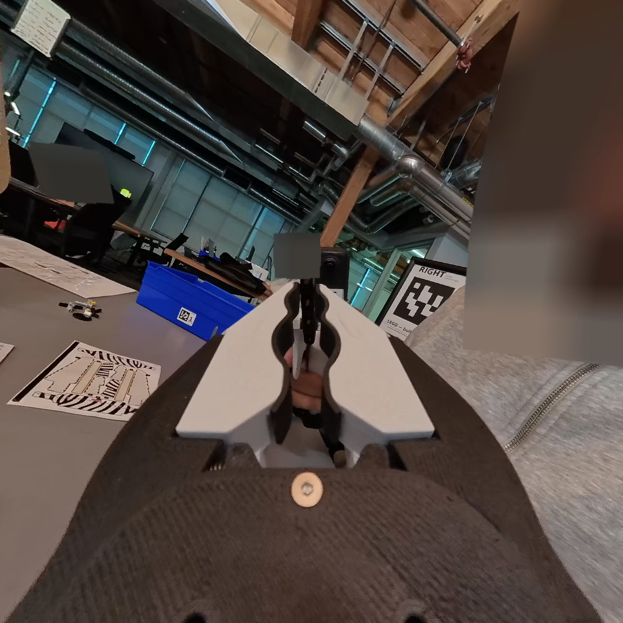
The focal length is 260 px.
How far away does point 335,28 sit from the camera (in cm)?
261.2

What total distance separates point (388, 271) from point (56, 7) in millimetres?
4238

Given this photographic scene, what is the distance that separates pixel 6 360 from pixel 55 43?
113.57 inches

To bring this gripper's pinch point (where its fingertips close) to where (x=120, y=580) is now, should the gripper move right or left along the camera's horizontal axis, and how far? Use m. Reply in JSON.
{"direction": "left", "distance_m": 0.029}

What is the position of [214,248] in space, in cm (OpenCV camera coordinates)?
(-87.4, -56.8, 235.2)

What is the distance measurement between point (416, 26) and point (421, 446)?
3466 mm

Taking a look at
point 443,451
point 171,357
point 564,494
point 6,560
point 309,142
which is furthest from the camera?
point 309,142

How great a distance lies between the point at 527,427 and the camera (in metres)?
0.230

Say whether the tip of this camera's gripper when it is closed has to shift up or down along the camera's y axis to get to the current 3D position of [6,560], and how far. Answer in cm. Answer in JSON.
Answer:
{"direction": "down", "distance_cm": 13.6}

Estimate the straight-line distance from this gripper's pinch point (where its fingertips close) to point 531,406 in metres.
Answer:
0.236

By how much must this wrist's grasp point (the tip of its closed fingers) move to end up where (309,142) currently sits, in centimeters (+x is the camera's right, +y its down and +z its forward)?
(-3.8, -260.7, 391.2)

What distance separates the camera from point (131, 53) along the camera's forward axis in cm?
380.6

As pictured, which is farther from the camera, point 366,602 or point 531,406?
point 531,406

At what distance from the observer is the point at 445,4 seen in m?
2.041

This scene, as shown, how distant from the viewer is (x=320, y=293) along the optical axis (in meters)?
0.123

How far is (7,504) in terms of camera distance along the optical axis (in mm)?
148

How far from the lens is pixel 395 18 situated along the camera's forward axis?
228.8 centimetres

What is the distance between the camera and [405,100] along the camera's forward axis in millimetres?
2678

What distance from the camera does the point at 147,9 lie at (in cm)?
311.5

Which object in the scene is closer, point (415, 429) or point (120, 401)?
point (415, 429)

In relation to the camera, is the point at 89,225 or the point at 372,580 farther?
the point at 89,225

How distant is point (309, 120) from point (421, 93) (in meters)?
1.118

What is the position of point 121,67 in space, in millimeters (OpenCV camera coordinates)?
(-2926, -3767, 4033)

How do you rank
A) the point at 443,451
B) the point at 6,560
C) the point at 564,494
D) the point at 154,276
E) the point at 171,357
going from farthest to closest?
the point at 154,276 > the point at 171,357 > the point at 564,494 > the point at 6,560 > the point at 443,451

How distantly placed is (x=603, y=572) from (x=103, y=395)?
41.6 cm

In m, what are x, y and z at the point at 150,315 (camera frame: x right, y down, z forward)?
(-0.356, 0.009, 0.579)

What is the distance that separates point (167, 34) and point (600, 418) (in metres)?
5.218
